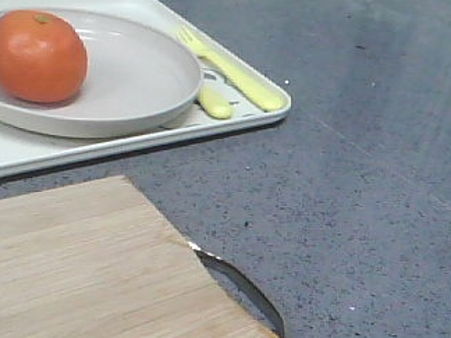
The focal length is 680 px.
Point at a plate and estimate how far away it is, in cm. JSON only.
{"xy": [145, 78], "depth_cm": 58.1}
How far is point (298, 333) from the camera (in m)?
0.37
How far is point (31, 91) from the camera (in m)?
0.48
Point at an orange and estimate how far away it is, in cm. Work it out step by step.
Pixel: (36, 54)
Opposite edges: (36, 10), (36, 102)
Size in pixels = 102 - 10 = 92 px
Physical size ≈ 6.5 cm
Depth = focal length · physical size / size in pixels = 680 · 6.5 / 92 = 48.0 cm
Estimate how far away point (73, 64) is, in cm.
48.8
